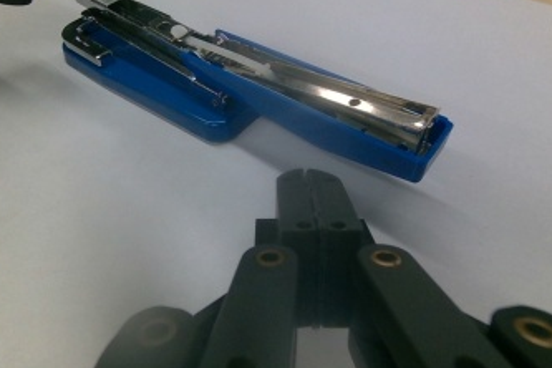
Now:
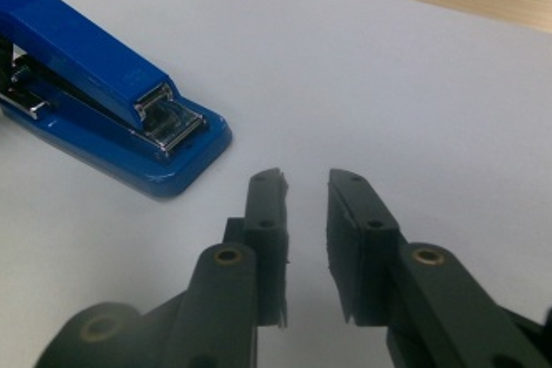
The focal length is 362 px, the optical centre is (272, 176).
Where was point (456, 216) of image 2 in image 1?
[494, 175]
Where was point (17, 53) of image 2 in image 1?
[85, 6]
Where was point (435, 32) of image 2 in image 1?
[479, 10]
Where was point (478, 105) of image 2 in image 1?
[519, 79]
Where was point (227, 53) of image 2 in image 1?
[275, 20]
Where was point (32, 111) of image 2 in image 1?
[96, 59]
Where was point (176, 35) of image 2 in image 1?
[226, 2]
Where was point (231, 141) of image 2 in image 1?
hidden
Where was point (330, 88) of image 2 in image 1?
[375, 56]
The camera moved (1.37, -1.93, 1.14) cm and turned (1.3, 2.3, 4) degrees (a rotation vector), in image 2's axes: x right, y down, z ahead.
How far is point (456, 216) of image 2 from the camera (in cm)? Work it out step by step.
In image 1: (494, 175)
Lens distortion: small
Corrected for the turn = (494, 175) rotated by (-1.3, -2.3, -4) degrees = (474, 169)
Shift in y = 169 - 216 = -47 px
Pixels from centre = 169 - 176 = -7 px
Depth = (focal length × move down - pixels from centre × move ahead) / shift = (362 × (-1.93) - (-7) × 1.14) / (-47) = (-698.66 - (-7.98)) / (-47) = -690.68 / (-47) = 14.7 cm
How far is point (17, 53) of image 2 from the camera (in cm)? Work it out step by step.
In image 1: (85, 6)
Lens distortion: small
Corrected for the turn = (85, 6) rotated by (-1.3, -2.3, -4) degrees = (57, 26)
Shift in x = 57 - 17 = 40 px
Pixels from centre = 57 - 272 = -215 px
Depth = (focal length × move right - pixels from centre × move ahead) / shift = (362 × 1.37 - (-215) × 1.14) / 40 = (495.94 - (-245.1)) / 40 = 741.04 / 40 = 18.5 cm
